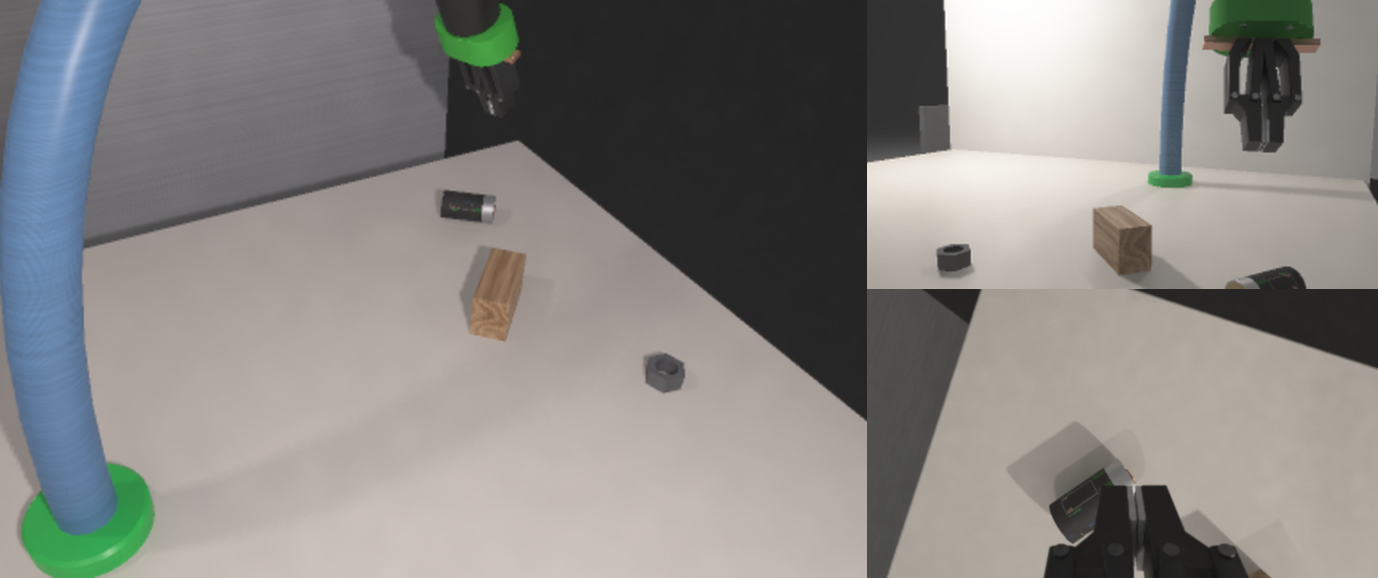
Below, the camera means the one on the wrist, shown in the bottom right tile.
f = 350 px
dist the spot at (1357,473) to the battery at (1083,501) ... 22 centimeters
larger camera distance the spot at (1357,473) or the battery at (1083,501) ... The spot at (1357,473)
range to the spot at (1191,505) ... 28 centimeters
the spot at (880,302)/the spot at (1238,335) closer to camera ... The spot at (1238,335)
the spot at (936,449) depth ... 26 centimeters
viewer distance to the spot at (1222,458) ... 28 centimeters
